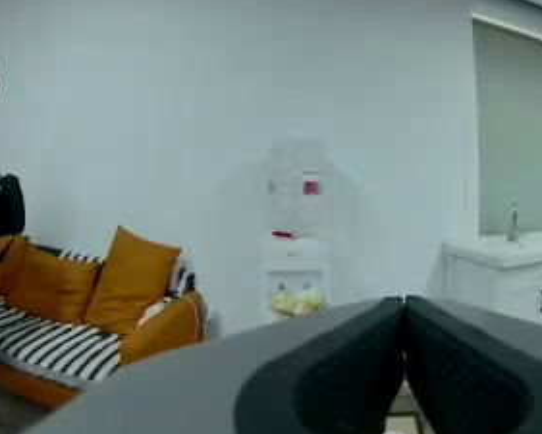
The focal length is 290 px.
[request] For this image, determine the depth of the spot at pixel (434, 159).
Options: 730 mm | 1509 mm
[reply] 1509 mm
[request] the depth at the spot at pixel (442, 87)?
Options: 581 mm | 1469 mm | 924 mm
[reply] 1469 mm
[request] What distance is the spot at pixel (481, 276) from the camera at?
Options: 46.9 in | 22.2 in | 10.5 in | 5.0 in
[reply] 46.9 in
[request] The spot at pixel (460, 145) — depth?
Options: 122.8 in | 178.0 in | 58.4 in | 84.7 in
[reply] 58.4 in
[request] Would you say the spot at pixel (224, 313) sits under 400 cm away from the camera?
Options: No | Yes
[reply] Yes
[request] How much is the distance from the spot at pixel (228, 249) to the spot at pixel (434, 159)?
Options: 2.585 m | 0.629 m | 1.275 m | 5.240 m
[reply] 1.275 m
